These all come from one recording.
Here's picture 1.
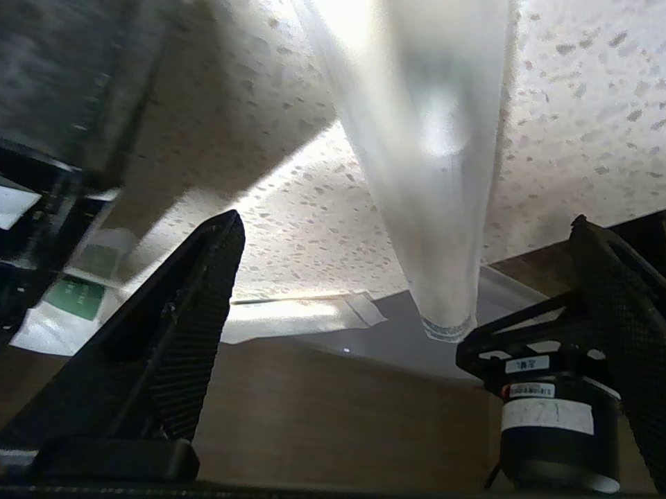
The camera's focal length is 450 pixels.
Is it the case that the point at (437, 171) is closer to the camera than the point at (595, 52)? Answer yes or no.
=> no
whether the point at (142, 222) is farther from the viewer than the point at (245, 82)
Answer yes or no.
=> yes
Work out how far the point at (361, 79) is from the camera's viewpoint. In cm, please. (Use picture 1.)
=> approx. 10 cm
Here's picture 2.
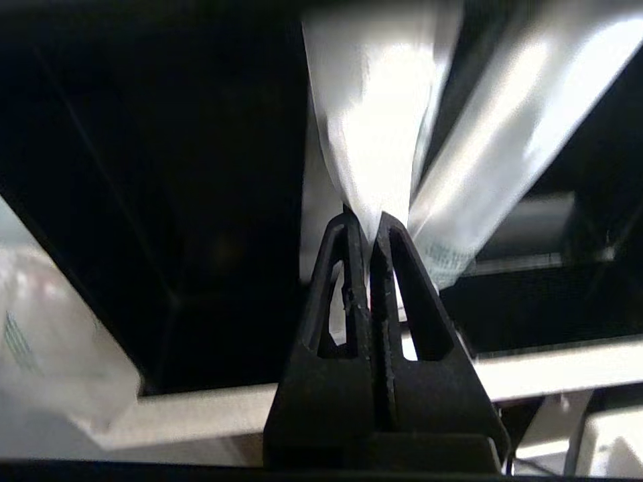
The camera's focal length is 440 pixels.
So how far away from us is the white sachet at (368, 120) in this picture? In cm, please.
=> approx. 11 cm
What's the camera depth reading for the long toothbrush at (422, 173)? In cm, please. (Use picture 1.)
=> approx. 12 cm
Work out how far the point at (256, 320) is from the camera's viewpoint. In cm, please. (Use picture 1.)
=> approx. 27 cm
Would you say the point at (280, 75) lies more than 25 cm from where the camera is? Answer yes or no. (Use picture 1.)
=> no
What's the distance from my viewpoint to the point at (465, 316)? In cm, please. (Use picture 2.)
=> approx. 17 cm
